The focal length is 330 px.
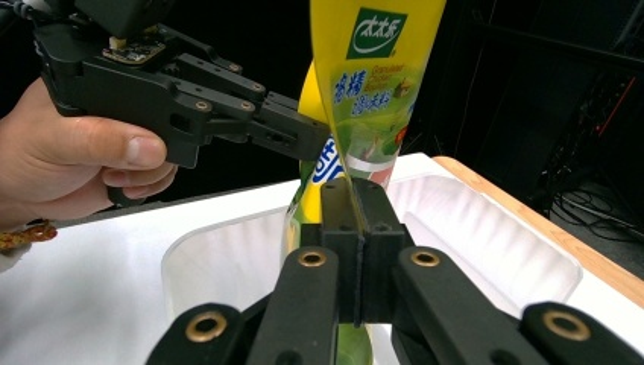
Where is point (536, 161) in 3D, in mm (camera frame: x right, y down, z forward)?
(904, -84, 1376)

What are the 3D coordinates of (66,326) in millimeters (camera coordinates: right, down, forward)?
(-191, 108, 245)

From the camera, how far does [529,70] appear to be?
1291 mm

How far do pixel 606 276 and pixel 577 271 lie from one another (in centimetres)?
19.9

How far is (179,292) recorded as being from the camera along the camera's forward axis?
19.2cm

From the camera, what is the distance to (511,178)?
147.2 cm

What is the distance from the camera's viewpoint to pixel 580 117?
1.360m

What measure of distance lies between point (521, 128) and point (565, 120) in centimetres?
15.3

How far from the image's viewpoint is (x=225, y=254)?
0.747ft

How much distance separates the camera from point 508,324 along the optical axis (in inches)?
2.04

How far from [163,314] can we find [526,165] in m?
1.534

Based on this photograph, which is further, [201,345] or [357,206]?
[357,206]

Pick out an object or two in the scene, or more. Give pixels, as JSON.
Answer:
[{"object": "pouch", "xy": [372, 92]}]

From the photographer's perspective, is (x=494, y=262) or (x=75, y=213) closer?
(x=75, y=213)

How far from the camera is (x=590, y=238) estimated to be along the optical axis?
1.399 metres

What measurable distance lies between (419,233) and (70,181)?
24.3 centimetres

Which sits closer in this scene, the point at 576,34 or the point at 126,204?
the point at 126,204

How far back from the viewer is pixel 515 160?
56.46 inches
